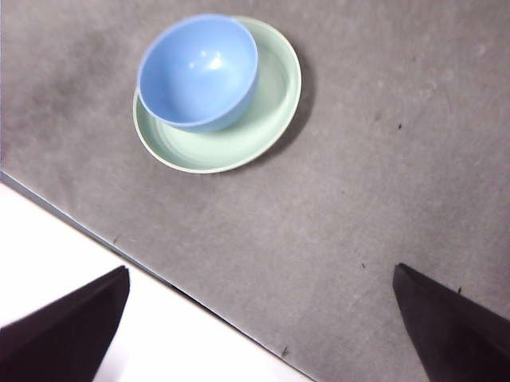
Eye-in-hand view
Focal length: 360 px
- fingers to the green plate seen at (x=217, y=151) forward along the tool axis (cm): 29
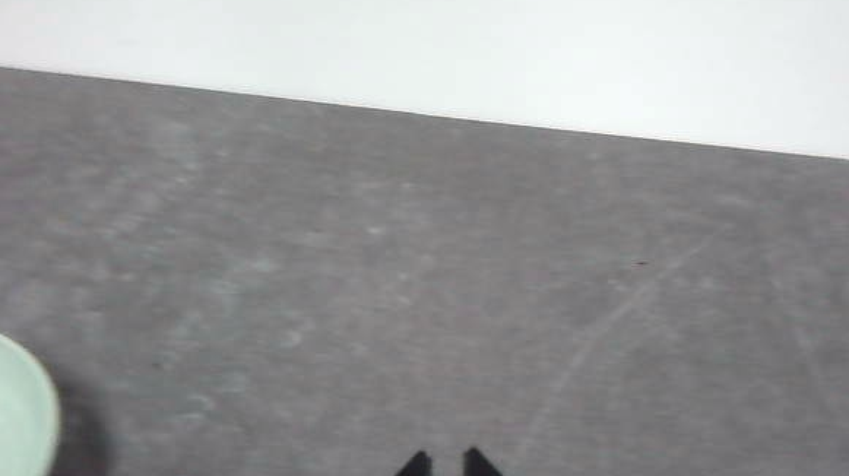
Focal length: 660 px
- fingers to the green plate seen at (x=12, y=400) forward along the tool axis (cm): 13
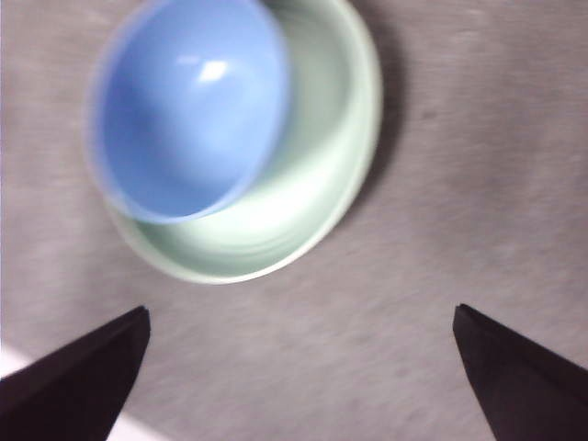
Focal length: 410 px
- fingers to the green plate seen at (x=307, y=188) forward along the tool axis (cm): 15
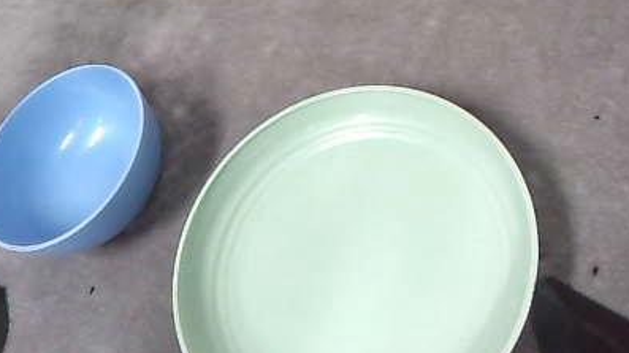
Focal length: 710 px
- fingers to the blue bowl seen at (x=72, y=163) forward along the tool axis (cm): 37
